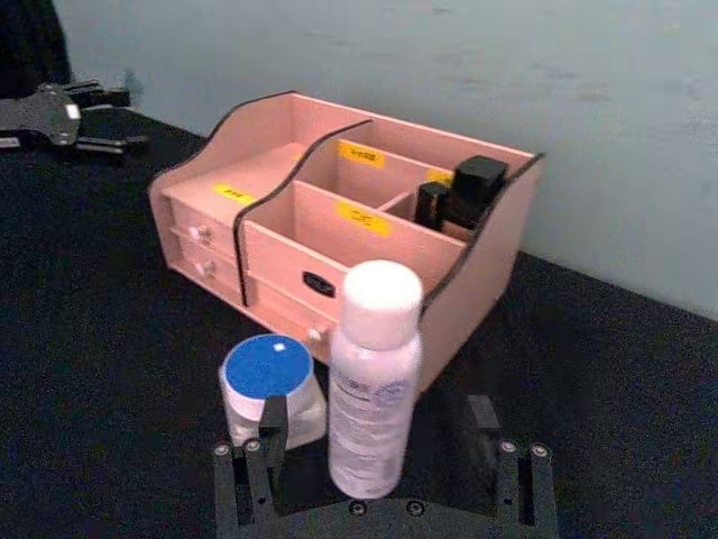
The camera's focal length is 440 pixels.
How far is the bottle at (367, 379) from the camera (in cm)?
21.2
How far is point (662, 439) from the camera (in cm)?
30.0
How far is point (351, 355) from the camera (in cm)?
19.7
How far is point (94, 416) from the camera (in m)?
0.296
